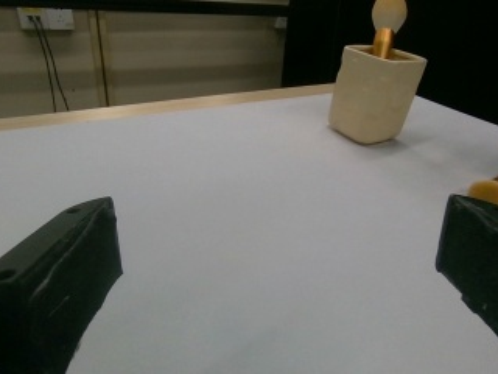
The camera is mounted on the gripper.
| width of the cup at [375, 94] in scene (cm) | 9.7 |
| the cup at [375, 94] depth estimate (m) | 0.403 |
